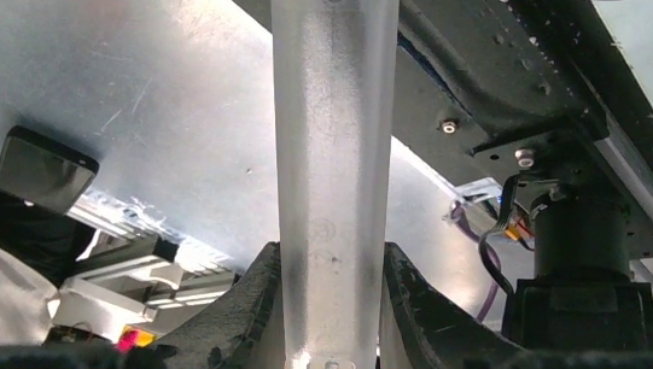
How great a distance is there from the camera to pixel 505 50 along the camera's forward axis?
0.918 ft

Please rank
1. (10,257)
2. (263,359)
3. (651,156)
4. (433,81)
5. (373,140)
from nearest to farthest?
(263,359)
(373,140)
(433,81)
(651,156)
(10,257)

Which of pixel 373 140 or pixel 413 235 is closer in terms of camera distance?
pixel 373 140

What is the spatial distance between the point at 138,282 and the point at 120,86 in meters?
0.516

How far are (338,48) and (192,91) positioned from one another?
0.952ft

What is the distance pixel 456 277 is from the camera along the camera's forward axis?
57.2 cm

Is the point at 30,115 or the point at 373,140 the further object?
the point at 30,115

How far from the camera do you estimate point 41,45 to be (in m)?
0.356

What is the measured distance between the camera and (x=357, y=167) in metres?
0.108

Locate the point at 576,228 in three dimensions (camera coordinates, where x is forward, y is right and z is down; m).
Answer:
(0.352, 0.171, 0.030)

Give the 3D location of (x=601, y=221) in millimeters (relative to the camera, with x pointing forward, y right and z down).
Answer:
(351, 188, 25)

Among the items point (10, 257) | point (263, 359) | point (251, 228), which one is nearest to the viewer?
point (263, 359)

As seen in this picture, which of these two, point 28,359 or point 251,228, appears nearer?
point 28,359

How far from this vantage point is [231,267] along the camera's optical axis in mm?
684

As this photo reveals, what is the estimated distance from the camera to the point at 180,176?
1.607 feet

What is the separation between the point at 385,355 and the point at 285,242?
0.111 ft

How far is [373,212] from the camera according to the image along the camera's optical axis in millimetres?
113

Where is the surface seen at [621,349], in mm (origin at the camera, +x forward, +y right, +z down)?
(297, 172, 96)

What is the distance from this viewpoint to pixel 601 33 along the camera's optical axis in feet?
0.883

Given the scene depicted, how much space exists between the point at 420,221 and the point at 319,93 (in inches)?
15.23

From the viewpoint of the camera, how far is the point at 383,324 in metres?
0.106

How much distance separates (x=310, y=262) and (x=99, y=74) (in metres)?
0.314

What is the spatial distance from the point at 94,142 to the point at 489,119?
1.112 ft
